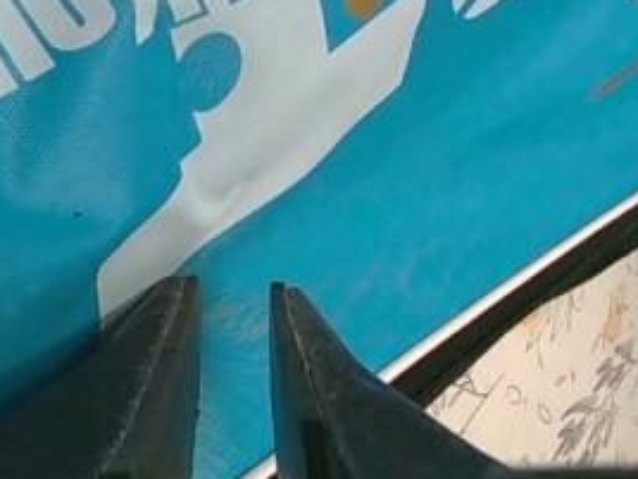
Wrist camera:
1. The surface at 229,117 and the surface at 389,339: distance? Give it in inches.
3
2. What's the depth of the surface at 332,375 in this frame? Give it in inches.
4
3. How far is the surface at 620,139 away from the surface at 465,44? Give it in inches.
4
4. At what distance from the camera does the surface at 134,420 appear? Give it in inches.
3
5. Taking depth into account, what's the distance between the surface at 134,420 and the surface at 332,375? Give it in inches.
1
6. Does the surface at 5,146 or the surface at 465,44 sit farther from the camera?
surface at 465,44
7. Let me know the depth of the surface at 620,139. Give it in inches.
11
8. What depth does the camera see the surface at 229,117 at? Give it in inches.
6
